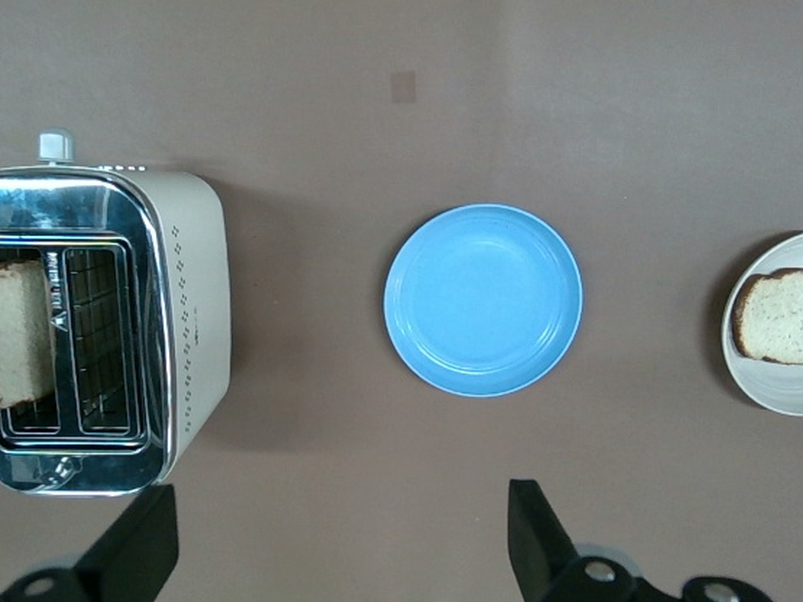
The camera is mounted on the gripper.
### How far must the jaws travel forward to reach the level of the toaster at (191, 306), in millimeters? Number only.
288

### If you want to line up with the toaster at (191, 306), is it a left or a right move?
left

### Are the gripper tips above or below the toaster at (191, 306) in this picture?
below

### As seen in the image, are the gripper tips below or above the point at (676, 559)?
above

